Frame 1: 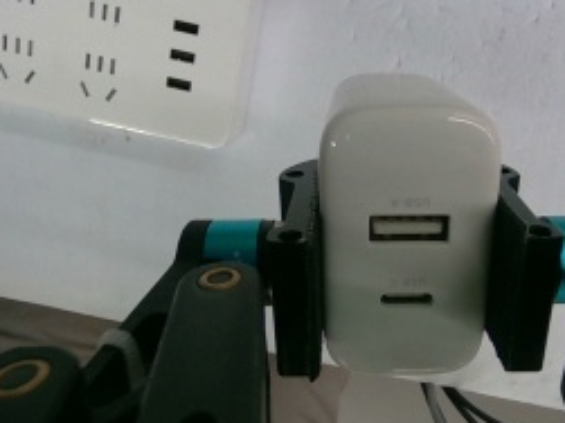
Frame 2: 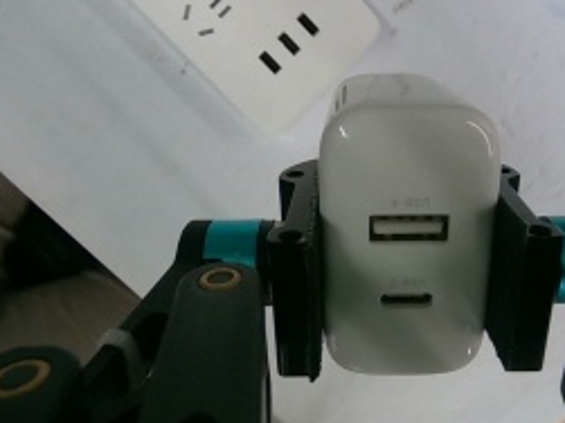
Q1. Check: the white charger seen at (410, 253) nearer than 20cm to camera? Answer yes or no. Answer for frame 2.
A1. yes

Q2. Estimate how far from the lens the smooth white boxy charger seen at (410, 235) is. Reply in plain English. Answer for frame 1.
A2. Measured from the camera, the smooth white boxy charger seen at (410, 235) is 9.1cm away.

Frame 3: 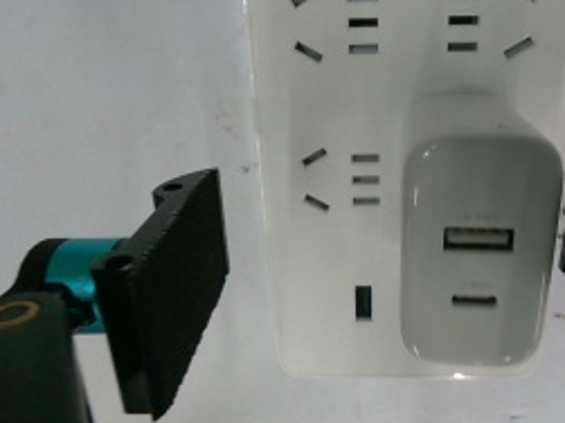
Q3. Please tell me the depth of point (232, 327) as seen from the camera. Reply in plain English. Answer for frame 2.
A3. The camera sees point (232, 327) at a depth of 6.5cm.

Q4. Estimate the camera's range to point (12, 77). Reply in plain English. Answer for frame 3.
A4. The z-distance from the camera to point (12, 77) is 17.4cm.

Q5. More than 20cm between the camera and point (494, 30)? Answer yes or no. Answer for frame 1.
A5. yes

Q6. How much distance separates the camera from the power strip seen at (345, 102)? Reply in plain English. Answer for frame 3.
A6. The distance from the camera to the power strip seen at (345, 102) comes out to 12.9cm.

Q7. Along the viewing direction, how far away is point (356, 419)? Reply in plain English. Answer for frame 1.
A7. The camera is separated from point (356, 419) by 106.2cm.

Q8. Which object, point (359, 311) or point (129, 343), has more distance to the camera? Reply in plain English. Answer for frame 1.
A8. Measured from the camera, the farther of point (359, 311) and point (129, 343) is point (359, 311).

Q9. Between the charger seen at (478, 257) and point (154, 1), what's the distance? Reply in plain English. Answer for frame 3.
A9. From the charger seen at (478, 257) to point (154, 1) it is 12.3cm.

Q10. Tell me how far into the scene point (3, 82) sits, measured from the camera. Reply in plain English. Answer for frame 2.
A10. Point (3, 82) has a depth from the camera of 30.2cm.

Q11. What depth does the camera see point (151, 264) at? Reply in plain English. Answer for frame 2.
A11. The distance from the camera to point (151, 264) is 31.7cm.

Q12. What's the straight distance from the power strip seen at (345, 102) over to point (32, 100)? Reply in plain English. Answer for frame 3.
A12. Taking depth into account, the power strip seen at (345, 102) and point (32, 100) are 11.1cm apart.

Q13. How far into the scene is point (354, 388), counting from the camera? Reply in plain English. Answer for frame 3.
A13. Measured from the camera, point (354, 388) is 20.1cm away.

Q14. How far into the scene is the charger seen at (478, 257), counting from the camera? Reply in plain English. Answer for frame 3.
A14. The distance from the camera to the charger seen at (478, 257) is 11.0cm.

